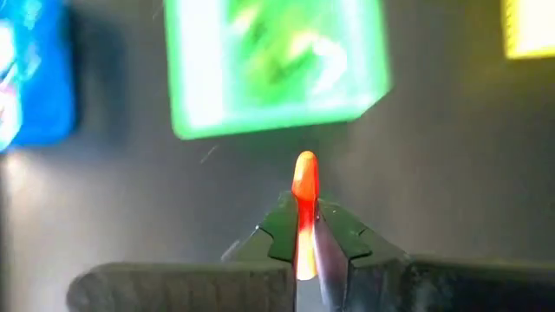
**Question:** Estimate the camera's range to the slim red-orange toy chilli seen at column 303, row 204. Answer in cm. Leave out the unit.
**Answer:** 9.4

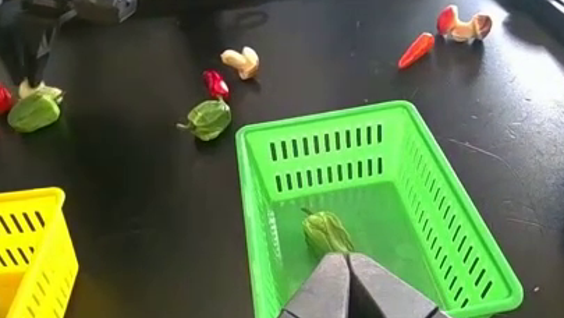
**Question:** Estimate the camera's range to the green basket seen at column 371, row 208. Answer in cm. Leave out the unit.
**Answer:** 30.0

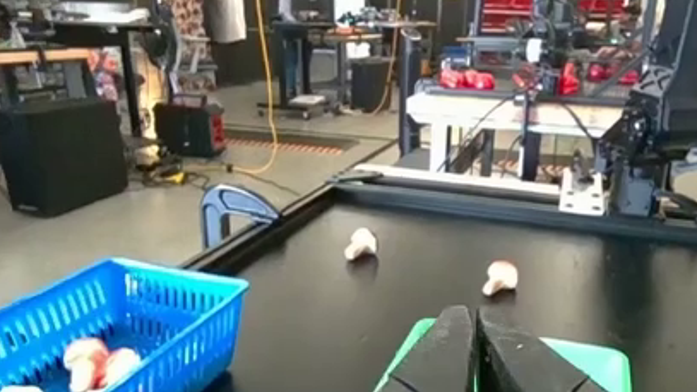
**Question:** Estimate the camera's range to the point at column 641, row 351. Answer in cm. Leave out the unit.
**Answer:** 36.1

